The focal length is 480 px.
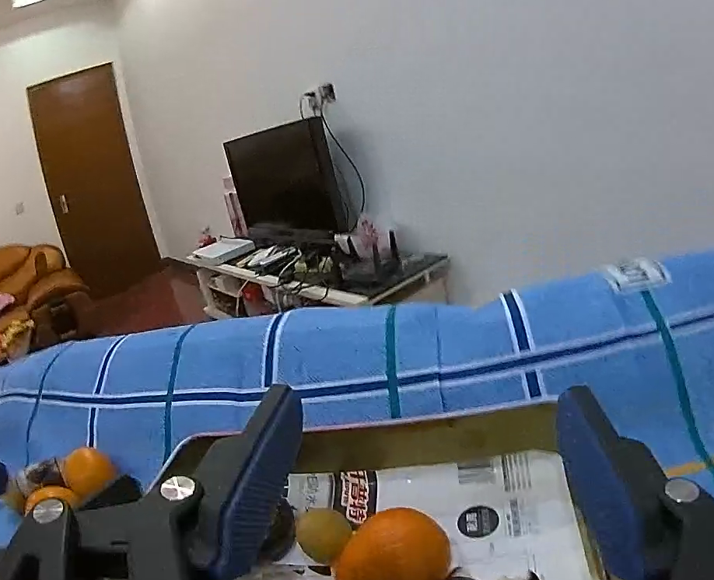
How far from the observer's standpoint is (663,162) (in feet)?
3.021

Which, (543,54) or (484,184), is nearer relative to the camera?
(543,54)

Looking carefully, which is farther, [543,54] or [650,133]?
[543,54]

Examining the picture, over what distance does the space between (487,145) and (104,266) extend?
12.731 feet

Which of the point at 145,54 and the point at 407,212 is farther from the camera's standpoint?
the point at 145,54

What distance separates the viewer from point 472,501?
0.209 m

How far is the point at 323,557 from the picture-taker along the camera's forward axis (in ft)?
0.629

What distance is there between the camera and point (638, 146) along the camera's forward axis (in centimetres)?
95.4

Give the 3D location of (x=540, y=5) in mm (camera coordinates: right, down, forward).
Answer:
(443, -723, 987)

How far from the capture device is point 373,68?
4.937ft

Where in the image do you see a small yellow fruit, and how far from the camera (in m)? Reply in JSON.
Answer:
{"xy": [324, 535], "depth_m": 0.193}

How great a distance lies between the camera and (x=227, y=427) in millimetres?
283

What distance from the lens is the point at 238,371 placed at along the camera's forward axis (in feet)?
0.989

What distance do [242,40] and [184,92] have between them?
2.903 ft

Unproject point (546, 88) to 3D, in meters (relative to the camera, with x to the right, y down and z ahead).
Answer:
(0.475, -0.520, 1.080)

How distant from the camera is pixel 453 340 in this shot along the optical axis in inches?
10.50

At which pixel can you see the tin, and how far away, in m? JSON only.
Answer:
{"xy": [421, 428], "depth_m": 0.217}

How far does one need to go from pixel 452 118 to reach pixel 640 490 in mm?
1408

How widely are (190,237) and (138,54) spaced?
1616mm
